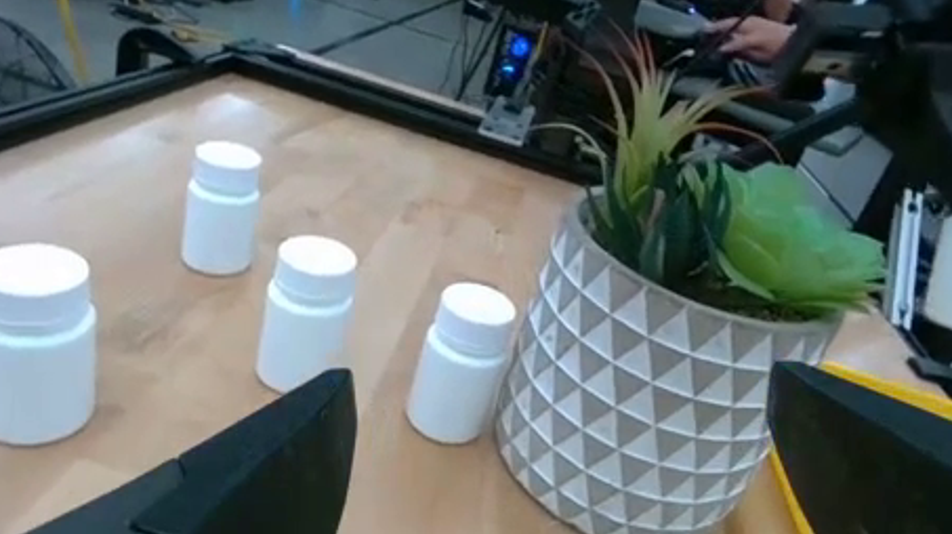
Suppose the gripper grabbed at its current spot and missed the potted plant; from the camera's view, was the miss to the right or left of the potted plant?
Left
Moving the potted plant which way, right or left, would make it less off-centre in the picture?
Left
